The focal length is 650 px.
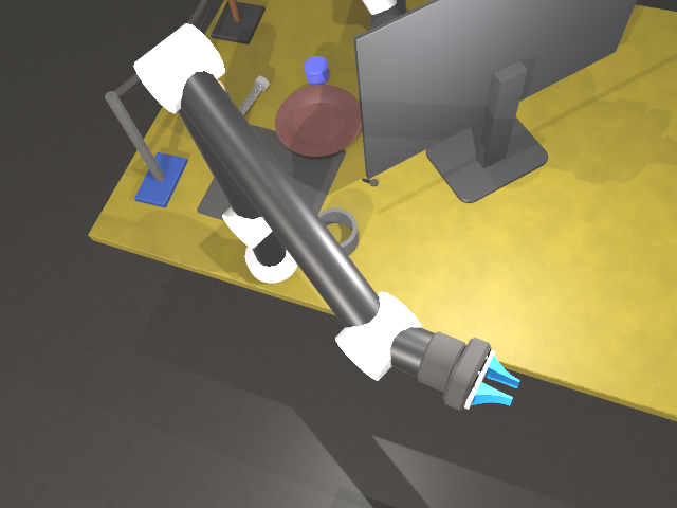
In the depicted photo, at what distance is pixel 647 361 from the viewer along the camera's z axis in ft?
3.858

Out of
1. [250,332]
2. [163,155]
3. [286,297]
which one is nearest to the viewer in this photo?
[286,297]

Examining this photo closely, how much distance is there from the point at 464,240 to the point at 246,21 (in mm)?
800

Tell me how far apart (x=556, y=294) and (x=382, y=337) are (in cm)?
54.9

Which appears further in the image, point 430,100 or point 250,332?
point 250,332

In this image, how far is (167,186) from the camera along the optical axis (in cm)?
142.2

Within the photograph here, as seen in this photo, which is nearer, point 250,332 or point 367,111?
point 367,111

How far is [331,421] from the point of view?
6.907ft

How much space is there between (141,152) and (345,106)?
467 mm

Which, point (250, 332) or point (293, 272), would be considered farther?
point (250, 332)

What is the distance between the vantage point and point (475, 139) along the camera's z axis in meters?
1.412

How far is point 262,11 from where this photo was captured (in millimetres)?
1641

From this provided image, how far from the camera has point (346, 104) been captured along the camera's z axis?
148.4 cm

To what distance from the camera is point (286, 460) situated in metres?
2.063

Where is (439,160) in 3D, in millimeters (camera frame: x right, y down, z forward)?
(218, -202, 1396)

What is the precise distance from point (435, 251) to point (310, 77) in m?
0.522

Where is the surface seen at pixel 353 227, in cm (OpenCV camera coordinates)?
(3.1, -5.4, 129.8)

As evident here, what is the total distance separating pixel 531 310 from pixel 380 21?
2.325ft

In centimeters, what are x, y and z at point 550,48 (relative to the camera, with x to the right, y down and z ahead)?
(38.6, -37.4, 117.6)

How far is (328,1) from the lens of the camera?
1.650 meters

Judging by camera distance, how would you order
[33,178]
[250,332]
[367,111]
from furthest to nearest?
[33,178], [250,332], [367,111]

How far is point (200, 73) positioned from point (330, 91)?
0.683m

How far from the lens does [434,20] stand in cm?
95.6
